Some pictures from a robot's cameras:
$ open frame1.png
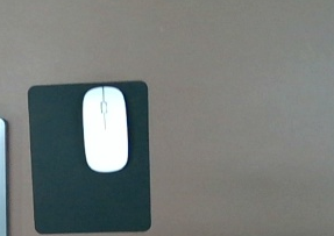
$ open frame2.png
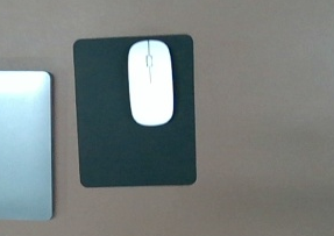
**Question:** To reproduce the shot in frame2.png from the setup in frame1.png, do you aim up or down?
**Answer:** down

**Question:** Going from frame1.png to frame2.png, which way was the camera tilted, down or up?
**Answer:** down

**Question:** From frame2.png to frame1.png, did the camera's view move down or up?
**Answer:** up

